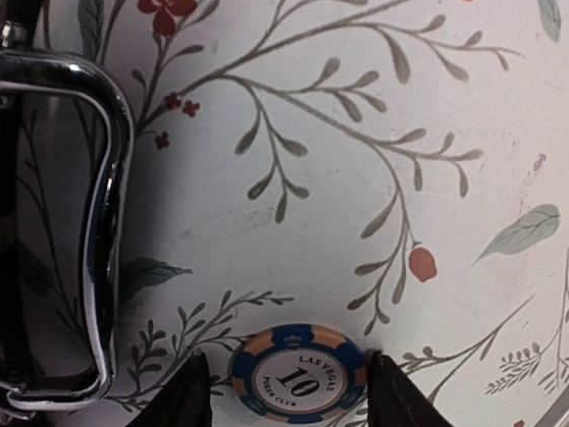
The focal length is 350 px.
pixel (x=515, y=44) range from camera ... 6.8 cm
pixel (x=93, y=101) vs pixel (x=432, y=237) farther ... Pixel (x=432, y=237)
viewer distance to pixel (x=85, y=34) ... 7.0 cm
